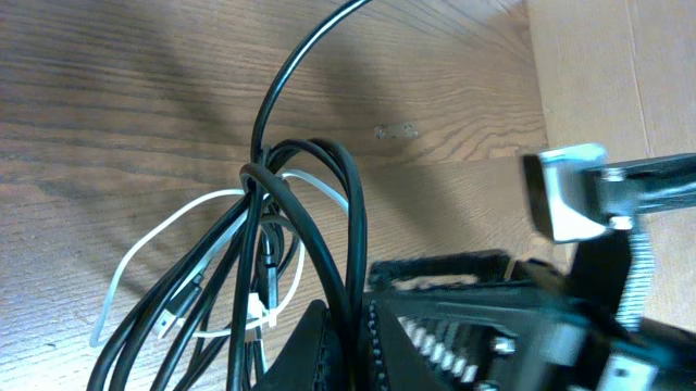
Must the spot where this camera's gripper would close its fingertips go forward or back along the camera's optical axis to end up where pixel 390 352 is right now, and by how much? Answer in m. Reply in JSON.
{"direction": "back", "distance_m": 0.029}

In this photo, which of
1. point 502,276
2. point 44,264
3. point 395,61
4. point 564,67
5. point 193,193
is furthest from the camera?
point 564,67

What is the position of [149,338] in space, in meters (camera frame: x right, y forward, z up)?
(-0.142, 0.246, -0.100)

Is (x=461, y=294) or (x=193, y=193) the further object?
(x=193, y=193)

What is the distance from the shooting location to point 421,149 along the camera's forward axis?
0.478 meters

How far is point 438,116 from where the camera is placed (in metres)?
0.514

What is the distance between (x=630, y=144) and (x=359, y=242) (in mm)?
799

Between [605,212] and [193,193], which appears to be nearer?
[605,212]

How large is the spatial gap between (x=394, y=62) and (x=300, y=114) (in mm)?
176

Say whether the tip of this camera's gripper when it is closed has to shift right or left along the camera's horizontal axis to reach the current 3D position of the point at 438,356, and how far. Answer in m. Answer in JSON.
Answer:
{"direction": "right", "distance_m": 0.037}

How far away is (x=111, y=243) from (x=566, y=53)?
2.850 feet

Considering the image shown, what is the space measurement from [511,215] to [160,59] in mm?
582

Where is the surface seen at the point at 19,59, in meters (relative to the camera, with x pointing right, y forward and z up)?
(-0.208, 0.219, 0.086)

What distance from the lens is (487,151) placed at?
59.9 cm

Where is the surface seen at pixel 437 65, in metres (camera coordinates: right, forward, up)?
(0.130, 0.527, 0.195)

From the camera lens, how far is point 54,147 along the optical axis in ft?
0.742

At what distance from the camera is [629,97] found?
67.1 centimetres

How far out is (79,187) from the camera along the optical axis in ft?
0.763

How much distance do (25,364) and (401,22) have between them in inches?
19.93

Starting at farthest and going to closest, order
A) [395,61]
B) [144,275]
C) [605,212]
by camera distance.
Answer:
1. [395,61]
2. [144,275]
3. [605,212]

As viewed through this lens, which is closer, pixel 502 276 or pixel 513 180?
pixel 502 276

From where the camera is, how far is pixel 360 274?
9.5cm

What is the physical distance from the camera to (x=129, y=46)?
26.1 centimetres

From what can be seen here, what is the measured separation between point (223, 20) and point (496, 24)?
0.565 m

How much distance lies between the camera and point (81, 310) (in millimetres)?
227

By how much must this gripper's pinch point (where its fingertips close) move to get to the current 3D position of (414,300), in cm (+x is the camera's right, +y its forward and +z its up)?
(2.7, 5.0, -0.9)

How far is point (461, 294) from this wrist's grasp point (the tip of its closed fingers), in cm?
7.0
